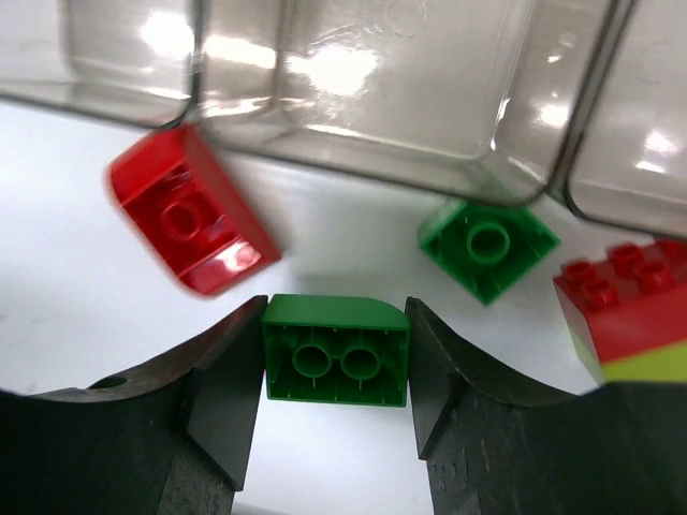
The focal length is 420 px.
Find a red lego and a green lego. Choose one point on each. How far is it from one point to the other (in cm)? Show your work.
Red lego: at (170, 185), depth ≈ 13.9 cm
Green lego: at (335, 349), depth ≈ 13.6 cm
Offset across the image ≈ 7.7 cm
Depth offset = 13.9 - 13.6 = 0.3 cm
Distance = √(offset across the image² + depth offset²) = √(7.7² + 0.3²) = 7.7 cm
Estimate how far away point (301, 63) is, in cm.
14.0
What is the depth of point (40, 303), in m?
0.18
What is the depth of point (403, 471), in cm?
19.6
